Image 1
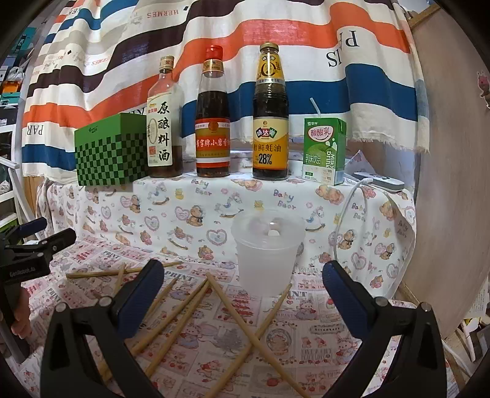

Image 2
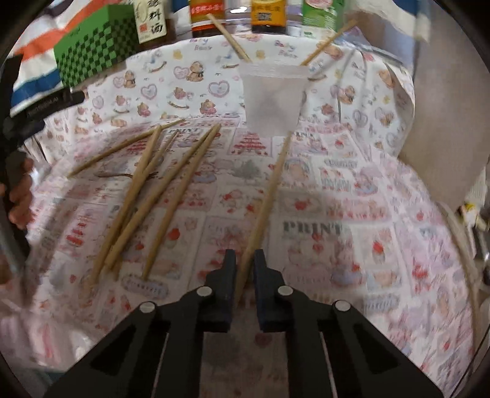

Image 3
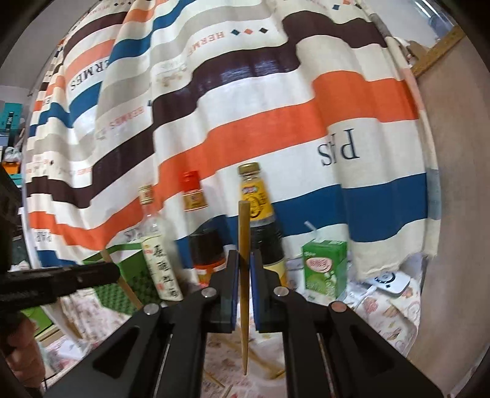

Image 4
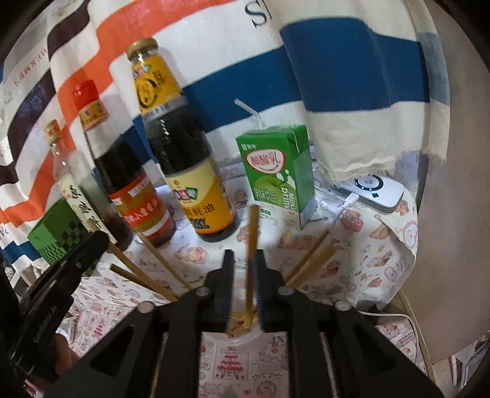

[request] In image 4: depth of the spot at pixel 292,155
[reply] 15.6 centimetres
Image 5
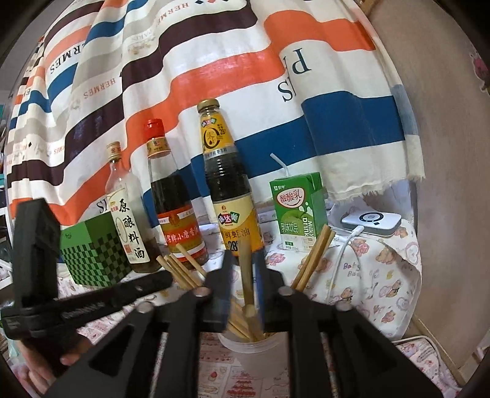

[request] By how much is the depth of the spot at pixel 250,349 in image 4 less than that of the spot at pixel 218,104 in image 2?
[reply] 6.9 centimetres
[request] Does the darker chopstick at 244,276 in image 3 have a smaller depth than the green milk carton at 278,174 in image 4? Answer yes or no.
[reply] yes
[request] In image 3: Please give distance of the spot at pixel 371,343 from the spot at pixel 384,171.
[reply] 18.6 centimetres
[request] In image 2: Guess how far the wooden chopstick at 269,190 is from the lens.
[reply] 17.6 centimetres
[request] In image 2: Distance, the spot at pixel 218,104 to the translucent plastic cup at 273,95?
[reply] 13.2 centimetres
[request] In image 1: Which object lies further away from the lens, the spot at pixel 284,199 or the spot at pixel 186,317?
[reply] the spot at pixel 284,199
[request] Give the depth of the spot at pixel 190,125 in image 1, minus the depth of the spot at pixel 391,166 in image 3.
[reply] 15.2 centimetres
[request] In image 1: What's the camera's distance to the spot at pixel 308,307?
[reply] 21.3 centimetres
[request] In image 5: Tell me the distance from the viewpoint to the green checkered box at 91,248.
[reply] 24.6 centimetres
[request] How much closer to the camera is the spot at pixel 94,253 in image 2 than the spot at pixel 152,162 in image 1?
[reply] 19.1 centimetres
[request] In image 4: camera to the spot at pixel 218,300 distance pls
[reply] 7.3 centimetres
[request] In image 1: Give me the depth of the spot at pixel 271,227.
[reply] 25.9 centimetres
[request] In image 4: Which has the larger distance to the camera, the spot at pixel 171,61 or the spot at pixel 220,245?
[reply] the spot at pixel 220,245
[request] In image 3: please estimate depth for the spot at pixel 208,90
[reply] 25.8 centimetres
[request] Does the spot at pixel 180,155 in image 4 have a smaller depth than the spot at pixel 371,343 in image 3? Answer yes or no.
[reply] no
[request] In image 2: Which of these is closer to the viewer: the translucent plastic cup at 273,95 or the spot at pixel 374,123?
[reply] the translucent plastic cup at 273,95
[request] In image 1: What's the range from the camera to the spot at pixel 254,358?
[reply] 14.4 centimetres
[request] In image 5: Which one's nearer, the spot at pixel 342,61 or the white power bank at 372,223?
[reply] the spot at pixel 342,61
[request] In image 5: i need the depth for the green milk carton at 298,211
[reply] 24.3 centimetres
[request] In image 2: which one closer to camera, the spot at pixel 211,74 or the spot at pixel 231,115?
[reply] the spot at pixel 211,74
